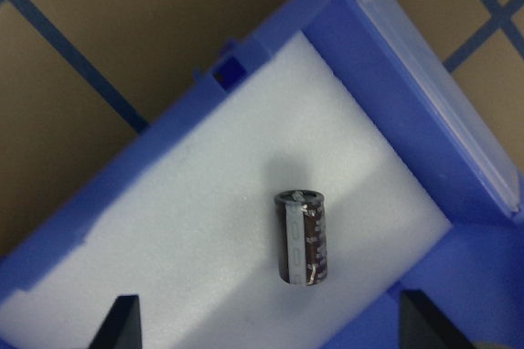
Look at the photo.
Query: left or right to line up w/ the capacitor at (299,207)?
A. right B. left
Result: A.
